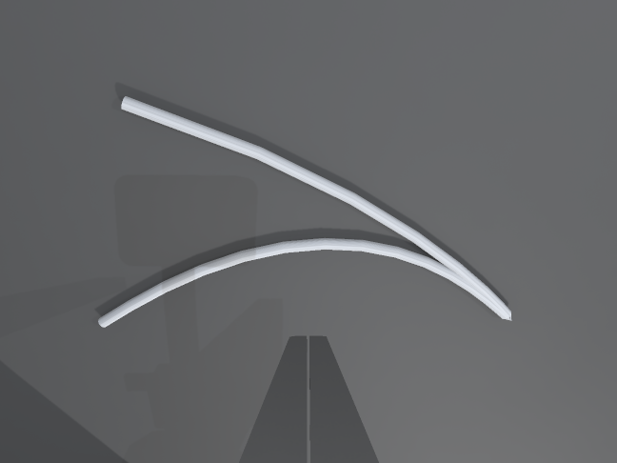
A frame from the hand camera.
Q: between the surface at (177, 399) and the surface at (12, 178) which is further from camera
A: The surface at (177, 399).
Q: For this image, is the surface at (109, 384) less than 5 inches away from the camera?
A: No.
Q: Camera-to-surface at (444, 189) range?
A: 9.9 inches.
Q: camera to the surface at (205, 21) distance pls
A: 8.3 inches.
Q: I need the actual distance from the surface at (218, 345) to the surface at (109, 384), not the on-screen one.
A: 3.2 inches.
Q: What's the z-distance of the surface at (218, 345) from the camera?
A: 11.7 inches.
